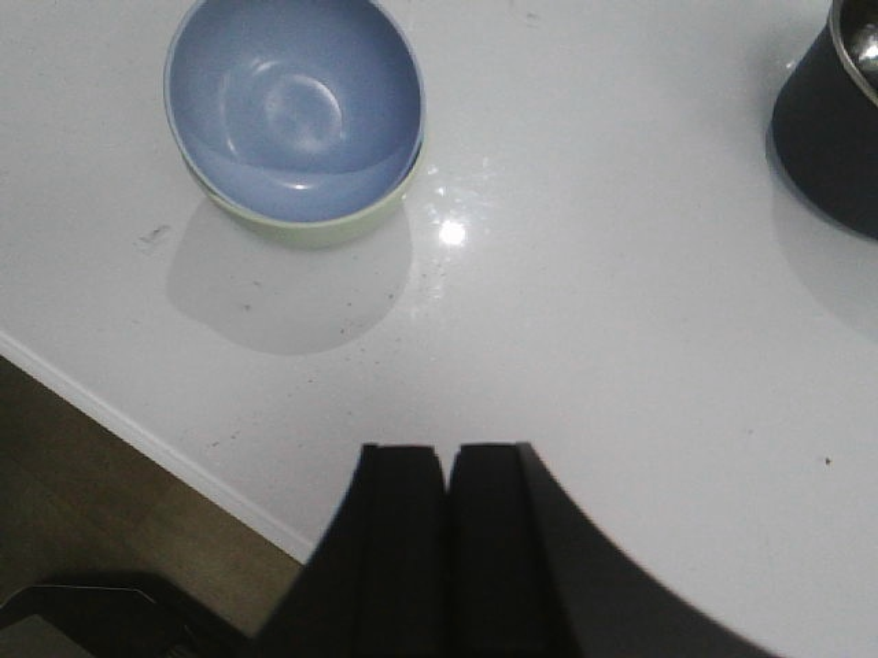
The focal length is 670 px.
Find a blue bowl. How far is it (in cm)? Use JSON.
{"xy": [294, 96], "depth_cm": 40.9}
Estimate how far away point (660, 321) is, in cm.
40.1
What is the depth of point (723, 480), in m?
0.36
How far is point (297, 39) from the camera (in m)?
0.39
